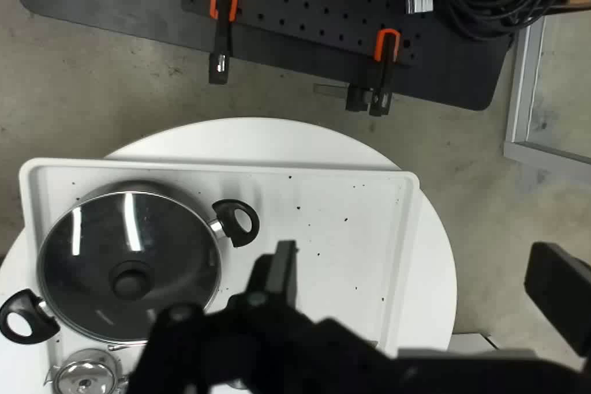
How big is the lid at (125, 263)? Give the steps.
Real span ≈ 24.8 cm
Edges: (52, 305), (202, 221)
Span in the image = √((202 - 52)² + (305 - 221)²) = 172 px
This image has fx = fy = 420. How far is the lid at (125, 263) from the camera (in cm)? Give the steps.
Distance from the camera = focal length · real span / span in the image = 420 · 24.8 / 172 = 60.6 cm
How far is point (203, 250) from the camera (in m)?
0.663
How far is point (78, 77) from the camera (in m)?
1.333
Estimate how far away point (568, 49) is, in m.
1.674
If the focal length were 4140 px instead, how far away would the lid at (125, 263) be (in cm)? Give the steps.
Distance from the camera = focal length · real span / span in the image = 4140 · 24.8 / 172 = 596.9 cm
